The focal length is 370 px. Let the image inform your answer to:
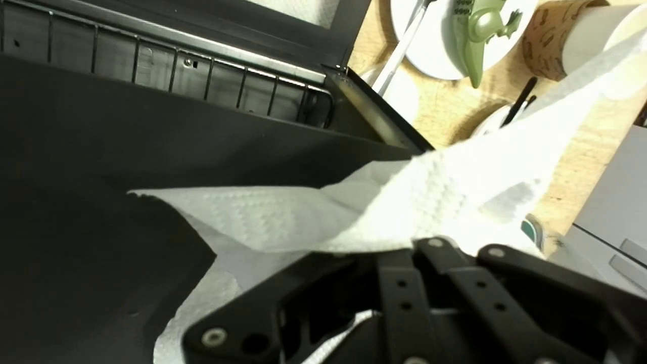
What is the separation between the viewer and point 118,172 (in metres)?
0.17

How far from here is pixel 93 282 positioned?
192 mm

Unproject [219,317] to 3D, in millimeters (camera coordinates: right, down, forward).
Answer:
(-26, 33, 91)

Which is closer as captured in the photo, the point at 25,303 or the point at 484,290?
the point at 484,290

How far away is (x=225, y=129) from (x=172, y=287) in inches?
3.88

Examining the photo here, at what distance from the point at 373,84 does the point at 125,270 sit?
286 millimetres

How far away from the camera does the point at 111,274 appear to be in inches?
7.59

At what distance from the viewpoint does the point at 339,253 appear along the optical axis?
0.12 meters

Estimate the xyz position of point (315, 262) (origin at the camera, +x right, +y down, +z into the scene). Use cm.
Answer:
(-0.3, 2.4, 11.5)

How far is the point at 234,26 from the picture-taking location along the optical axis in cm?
31.1

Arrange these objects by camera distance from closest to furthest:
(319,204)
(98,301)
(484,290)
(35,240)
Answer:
(484,290), (319,204), (35,240), (98,301)

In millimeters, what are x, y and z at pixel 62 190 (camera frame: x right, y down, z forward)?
(-117, 3, 164)

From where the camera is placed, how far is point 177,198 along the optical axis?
0.507 ft

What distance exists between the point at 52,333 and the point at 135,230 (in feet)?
0.26

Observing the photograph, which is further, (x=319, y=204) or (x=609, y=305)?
(x=319, y=204)

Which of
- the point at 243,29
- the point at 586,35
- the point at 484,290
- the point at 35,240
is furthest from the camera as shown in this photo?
the point at 586,35

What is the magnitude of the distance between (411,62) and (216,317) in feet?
1.21

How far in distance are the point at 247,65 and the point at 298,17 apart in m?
0.08

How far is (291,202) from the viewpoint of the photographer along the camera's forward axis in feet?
0.48

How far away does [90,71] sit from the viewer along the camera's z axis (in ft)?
0.93

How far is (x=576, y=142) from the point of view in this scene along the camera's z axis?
526mm

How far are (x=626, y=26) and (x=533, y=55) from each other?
93 millimetres

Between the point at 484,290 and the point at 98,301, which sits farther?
the point at 98,301
